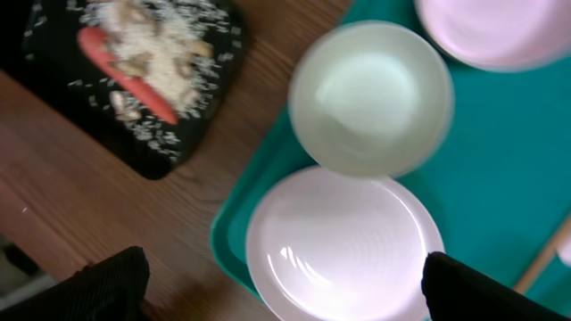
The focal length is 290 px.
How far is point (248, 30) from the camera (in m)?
0.282
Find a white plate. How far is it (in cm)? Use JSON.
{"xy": [500, 31], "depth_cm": 23.0}
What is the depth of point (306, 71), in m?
0.231
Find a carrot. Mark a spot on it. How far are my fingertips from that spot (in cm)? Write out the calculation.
Where the fingertips would meet: pixel (283, 263), depth ≈ 9.5 cm
Carrot: pixel (135, 81), depth ≈ 29.3 cm
Ahead = object depth − fingertip depth = 29.3 − 9.5 = 19.8 cm
Right of the fingertips ≈ -15.3 cm
Down from the fingertips ≈ -11.5 cm
Distance = √(ahead² + right² + down²) = √(19.8² + (-15.3)² + (-11.5)²) = 27.5 cm
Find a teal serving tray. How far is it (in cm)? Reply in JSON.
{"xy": [500, 179], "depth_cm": 25.2}
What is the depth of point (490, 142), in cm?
24.9
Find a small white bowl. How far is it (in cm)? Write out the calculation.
Pixel: (343, 245)
Opposite edges: (245, 243), (442, 243)
Size in pixels = 442 − 245 = 197 px
Physical size ≈ 18.3 cm
Depth = focal length × physical size ÷ size in pixels = 290 × 18.3 ÷ 197 = 26.9 cm
